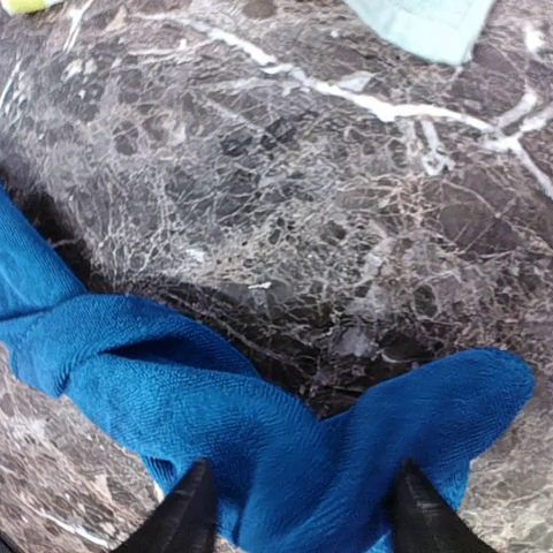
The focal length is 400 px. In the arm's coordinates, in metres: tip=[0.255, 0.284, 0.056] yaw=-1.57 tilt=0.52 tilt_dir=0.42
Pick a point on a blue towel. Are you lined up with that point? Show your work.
Blue towel: pixel (305, 480)
Spot straight below the gripper: (303, 477)
Error right in the image ≈ 0.002 m
Error up in the image ≈ 0.002 m
Image right, in the arm's axes = (cos(yaw), sin(yaw)) = (cos(-1.57), sin(-1.57)) = (0.001, -1.000)
Image up, in the arm's axes = (-sin(yaw), cos(yaw)) = (1.000, 0.001)
Move = error right × image right + error up × image up = 0.002 × (0.001, -1.000) + 0.002 × (1.000, 0.001) = (0.002, -0.002) m
New position = tip + move = (0.255, 0.284) + (0.002, -0.002) = (0.257, 0.282) m
Distance to move = √(0.002² + (-0.002)²) = 0.003 m
Lined up (within 0.02 m)? 0.003 < 0.02, so yes
